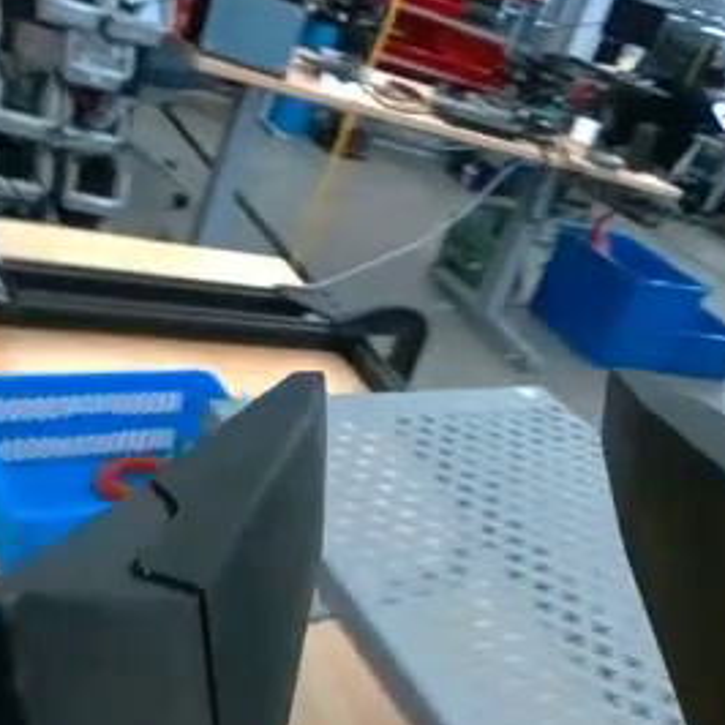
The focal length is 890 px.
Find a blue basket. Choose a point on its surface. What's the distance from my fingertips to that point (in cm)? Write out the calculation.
Where the fingertips would meet: pixel (463, 404), depth ≈ 10.9 cm
Blue basket: pixel (620, 301), depth ≈ 318.3 cm
Forward = object depth - fingertip depth = 318.3 - 10.9 = 307.4 cm
Right of the fingertips ≈ 86.3 cm
Down from the fingertips ≈ 15.2 cm
Distance = √(forward² + right² + down²) = √(307.4² + 86.3² + 15.2²) = 319.6 cm
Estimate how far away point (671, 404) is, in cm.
9.1
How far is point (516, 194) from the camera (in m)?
3.183
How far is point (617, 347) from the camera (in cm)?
322.9
